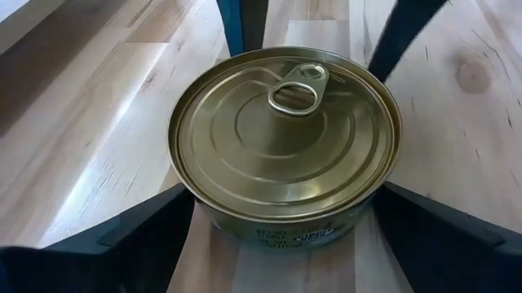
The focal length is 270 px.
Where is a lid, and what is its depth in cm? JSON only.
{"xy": [283, 135], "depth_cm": 9.3}
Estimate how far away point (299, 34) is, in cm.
18.7
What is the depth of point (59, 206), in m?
0.125
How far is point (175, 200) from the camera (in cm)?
8.7
